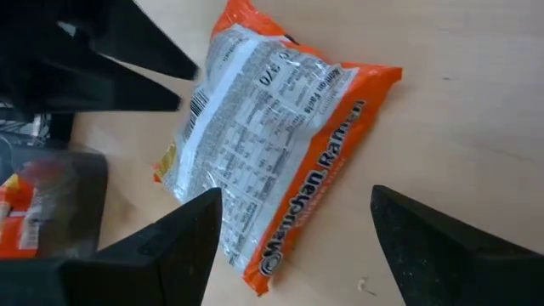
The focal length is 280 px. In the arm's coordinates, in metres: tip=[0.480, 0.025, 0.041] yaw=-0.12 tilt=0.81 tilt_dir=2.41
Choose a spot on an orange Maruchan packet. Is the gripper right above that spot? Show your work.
Orange Maruchan packet: pixel (286, 104)
Spot straight below the gripper: (350, 193)
Offset right in the picture ≈ -0.015 m
Offset up in the picture ≈ 0.042 m
Picture right, in the arm's axes = (cos(yaw), sin(yaw)) = (cos(-0.12), sin(-0.12)) = (0.993, -0.120)
Picture up, in the arm's axes = (-sin(yaw), cos(yaw)) = (0.120, 0.993)
Move = offset right × picture right + offset up × picture up = -0.015 × (0.993, -0.120) + 0.042 × (0.120, 0.993) = (-0.010, 0.044) m
Goal = tip + move = (0.480, 0.025) + (-0.010, 0.044) = (0.470, 0.069) m
Length of the move = √((-0.010)² + 0.044²) = 0.045 m
Lined up (within 0.02 m)? 0.045 ≥ 0.02, so no
